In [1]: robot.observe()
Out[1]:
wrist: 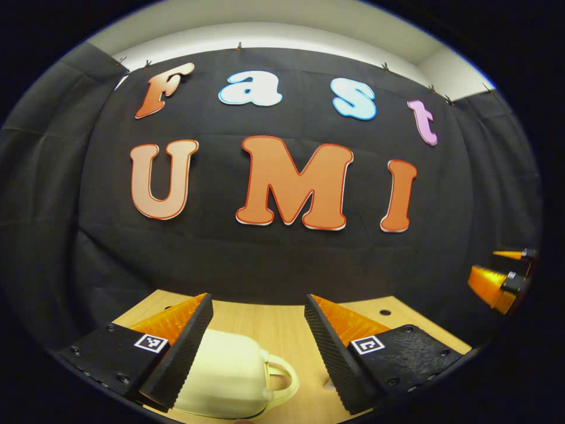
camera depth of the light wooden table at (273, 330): 21 inches
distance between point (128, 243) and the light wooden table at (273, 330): 27 inches
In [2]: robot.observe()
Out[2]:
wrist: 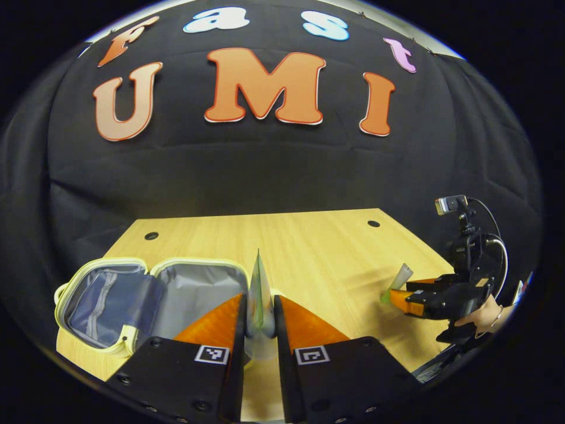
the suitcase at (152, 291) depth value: 11 inches
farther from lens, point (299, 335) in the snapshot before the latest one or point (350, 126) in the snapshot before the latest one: Point (350, 126) in the snapshot before the latest one
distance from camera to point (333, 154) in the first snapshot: 24 inches
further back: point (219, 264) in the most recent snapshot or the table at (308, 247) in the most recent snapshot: The table at (308, 247) in the most recent snapshot
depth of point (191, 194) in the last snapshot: 25 inches
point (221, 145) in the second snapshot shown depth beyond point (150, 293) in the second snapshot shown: 11 inches
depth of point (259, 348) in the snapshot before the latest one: 17 inches
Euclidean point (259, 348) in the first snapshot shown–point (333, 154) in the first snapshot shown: 30 inches
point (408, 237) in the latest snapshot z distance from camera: 25 inches
